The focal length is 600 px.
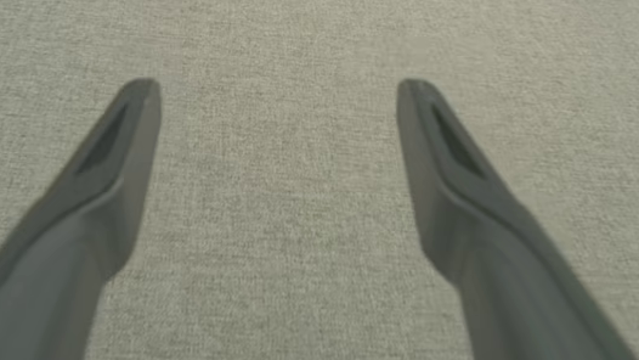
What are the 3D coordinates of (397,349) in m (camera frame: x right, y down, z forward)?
(0.023, 0.050, 0.193)

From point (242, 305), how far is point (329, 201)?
1.95 inches

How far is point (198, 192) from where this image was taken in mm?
206

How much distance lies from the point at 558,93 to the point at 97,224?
0.253 meters

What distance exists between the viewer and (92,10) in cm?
25.1

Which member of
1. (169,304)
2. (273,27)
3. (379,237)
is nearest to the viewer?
(169,304)

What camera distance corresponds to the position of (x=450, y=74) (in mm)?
277

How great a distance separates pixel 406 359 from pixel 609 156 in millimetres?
138

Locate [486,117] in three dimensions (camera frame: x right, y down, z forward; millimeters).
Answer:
(72, -27, 263)

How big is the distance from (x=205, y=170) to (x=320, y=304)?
6.0 cm

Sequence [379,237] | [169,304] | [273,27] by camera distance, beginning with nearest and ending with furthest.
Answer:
[169,304], [379,237], [273,27]

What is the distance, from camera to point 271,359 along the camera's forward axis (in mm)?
182

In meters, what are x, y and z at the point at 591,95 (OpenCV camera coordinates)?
(0.128, -0.040, 0.291)

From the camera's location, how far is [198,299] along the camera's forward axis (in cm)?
18.5

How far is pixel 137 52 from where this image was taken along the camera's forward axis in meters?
0.240

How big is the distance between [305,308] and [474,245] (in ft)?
0.371

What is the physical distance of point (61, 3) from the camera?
25.0cm

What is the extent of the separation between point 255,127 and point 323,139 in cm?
2.7

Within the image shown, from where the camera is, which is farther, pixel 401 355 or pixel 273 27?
pixel 273 27

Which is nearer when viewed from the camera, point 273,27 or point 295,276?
point 295,276

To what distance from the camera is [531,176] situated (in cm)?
24.7

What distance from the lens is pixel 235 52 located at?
0.254 meters
